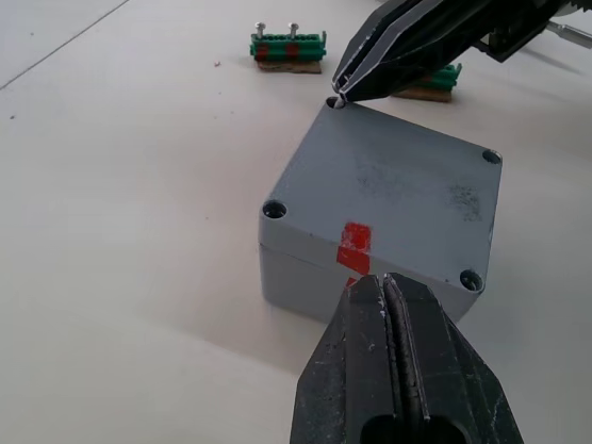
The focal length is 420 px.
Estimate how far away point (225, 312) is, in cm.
15.2
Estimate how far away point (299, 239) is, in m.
0.122
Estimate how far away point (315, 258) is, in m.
0.128
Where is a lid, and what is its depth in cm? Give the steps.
Pixel: (389, 198)
Edge pixels: (283, 175), (494, 212)
Size in the image = √((494 − 283)² + (212 − 175)²) = 214 px
Actual size ≈ 6.9 cm
Distance from the camera = focal length × actual size ÷ size in the image = 420 × 6.9 ÷ 214 = 13.5 cm
